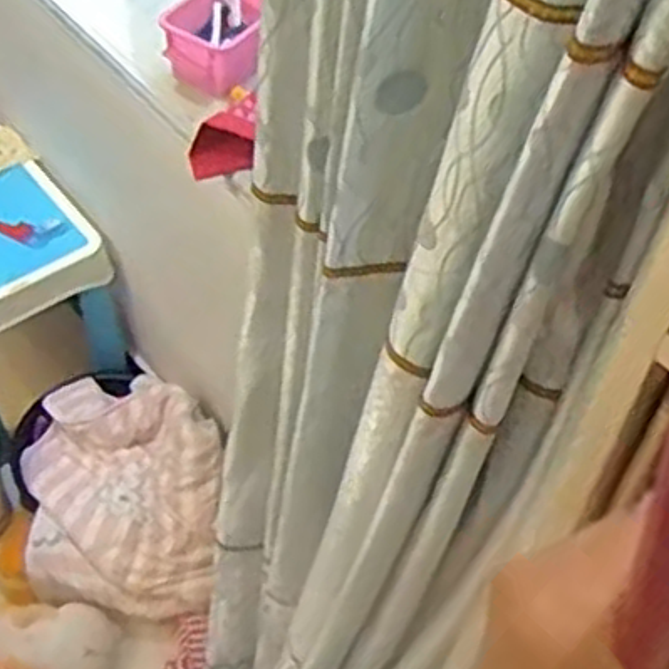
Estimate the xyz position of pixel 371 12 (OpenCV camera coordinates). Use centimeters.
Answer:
(2.3, -19.7, 63.4)

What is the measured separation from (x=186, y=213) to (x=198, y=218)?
0.087 feet

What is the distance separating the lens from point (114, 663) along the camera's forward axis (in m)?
1.978

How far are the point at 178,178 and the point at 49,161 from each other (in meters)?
0.296

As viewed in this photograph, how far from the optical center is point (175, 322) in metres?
2.312

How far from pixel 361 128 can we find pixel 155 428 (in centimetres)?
147.2

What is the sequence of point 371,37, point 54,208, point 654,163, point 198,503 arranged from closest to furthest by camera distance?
point 654,163 → point 371,37 → point 198,503 → point 54,208

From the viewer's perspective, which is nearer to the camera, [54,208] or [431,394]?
[431,394]

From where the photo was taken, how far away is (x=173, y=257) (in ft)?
7.270

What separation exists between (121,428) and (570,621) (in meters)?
1.886

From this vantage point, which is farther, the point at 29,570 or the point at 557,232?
the point at 29,570

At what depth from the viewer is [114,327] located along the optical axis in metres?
2.244

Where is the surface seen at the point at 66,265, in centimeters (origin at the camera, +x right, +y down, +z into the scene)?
(-52.9, -13.6, 203.7)

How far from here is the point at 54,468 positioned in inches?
82.39

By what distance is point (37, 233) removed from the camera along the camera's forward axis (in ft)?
6.914

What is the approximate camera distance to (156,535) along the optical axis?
1.953 meters

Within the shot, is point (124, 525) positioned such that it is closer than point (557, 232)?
No

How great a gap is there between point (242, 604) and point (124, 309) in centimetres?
100.0

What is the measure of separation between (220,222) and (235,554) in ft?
3.270

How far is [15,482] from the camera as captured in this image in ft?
7.101

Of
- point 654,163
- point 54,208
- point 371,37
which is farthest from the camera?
point 54,208

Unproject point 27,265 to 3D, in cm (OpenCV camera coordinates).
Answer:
(-64.0, -14.3, 215.3)

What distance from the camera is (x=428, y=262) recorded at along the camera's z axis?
2.235 ft
